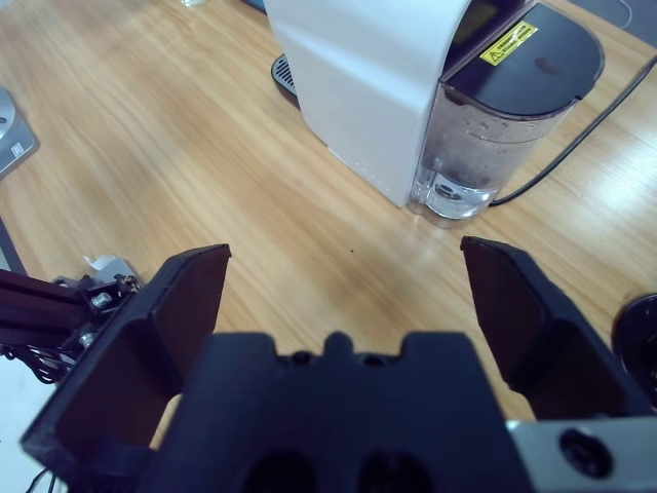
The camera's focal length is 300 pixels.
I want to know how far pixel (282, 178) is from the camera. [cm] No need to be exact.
around 37 centimeters
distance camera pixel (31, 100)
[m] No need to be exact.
around 0.47 meters
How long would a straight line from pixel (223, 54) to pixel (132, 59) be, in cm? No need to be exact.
around 15 centimeters
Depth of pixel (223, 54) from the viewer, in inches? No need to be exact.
around 18 inches
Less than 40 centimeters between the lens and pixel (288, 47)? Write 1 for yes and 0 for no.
1
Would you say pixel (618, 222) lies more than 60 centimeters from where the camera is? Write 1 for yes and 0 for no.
0
